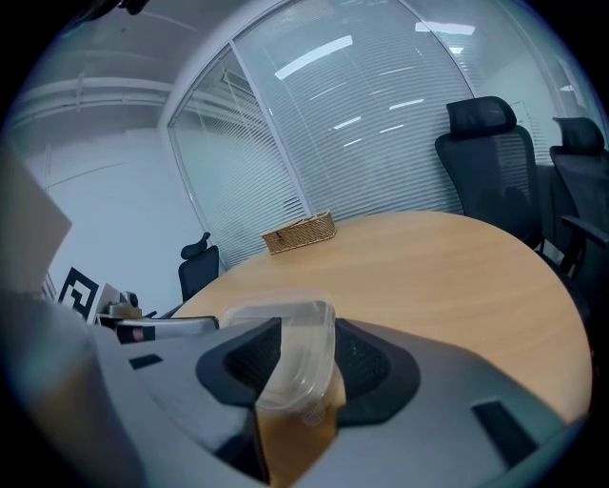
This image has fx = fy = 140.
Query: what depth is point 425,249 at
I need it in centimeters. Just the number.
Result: 24.4
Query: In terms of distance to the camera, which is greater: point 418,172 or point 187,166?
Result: point 187,166
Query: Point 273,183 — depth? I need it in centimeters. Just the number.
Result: 84.4
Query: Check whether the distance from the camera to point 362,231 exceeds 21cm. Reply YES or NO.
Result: YES.
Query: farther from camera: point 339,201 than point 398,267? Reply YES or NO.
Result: YES.
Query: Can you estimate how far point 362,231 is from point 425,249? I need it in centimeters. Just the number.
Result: 25.8
